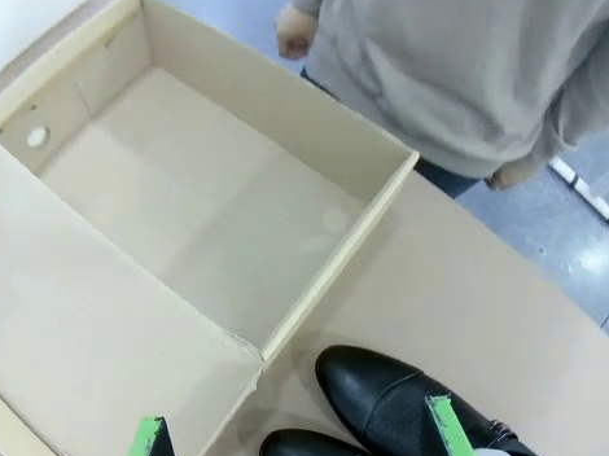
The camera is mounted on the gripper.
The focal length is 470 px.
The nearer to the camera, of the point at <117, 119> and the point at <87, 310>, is the point at <87, 310>.
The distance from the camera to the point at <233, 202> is 47.4 cm.
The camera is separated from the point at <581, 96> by 47.4 cm.
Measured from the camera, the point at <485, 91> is 48.7 cm away.
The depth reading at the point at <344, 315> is 44.3 cm.
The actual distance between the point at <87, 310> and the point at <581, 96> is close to 55.4 cm.
